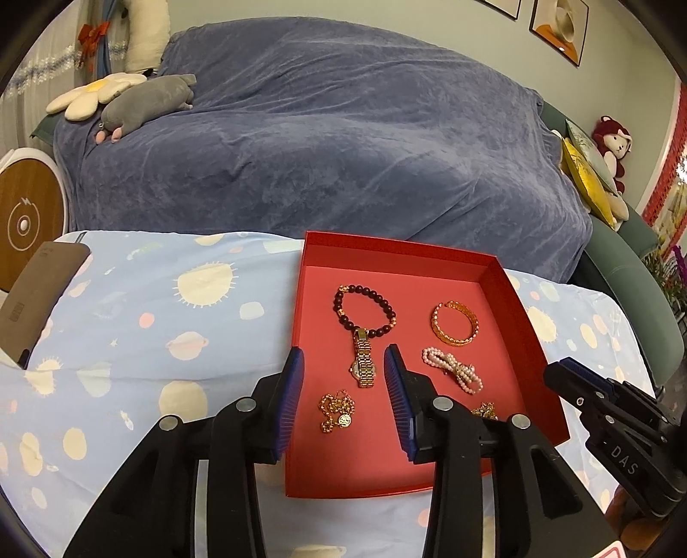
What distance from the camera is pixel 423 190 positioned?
69.4 cm

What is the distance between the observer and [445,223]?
74.7cm

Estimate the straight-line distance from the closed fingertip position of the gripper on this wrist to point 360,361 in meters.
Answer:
0.100

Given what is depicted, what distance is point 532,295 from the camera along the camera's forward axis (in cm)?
34.9

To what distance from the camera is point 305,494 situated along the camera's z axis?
0.480 ft

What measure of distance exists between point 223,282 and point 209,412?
139 mm

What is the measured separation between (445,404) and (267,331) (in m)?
0.192

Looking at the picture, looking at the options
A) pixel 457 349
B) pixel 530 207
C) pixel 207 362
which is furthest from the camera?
pixel 530 207

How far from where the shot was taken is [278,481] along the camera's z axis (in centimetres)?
15.1

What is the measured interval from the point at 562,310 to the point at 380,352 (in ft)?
1.141

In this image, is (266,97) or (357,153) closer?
(357,153)

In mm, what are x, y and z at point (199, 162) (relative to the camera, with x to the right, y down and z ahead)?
(-407, -354, 602)

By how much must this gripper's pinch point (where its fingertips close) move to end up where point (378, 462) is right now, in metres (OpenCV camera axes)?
(0.026, 0.100, 0.043)

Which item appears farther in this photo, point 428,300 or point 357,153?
point 357,153

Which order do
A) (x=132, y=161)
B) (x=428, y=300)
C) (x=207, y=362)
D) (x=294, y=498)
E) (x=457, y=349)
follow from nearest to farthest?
(x=294, y=498)
(x=207, y=362)
(x=457, y=349)
(x=428, y=300)
(x=132, y=161)

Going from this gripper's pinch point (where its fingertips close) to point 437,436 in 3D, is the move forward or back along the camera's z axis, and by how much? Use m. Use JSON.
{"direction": "back", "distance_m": 0.062}

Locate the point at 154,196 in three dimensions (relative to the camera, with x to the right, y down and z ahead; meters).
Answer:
(-0.586, -0.283, 0.630)

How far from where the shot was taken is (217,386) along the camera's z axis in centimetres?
19.1

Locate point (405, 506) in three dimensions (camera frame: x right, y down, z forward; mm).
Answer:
(45, 163, 146)

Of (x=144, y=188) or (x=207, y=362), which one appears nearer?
(x=207, y=362)

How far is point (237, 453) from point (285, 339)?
0.180 metres

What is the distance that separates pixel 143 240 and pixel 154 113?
80.2 cm

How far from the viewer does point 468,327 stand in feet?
0.912

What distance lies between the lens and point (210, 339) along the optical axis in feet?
0.714

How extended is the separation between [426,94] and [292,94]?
0.544 metres

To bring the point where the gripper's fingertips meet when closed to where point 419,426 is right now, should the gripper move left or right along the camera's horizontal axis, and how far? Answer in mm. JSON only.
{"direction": "right", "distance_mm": 23}

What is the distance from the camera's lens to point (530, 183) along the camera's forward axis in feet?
2.572
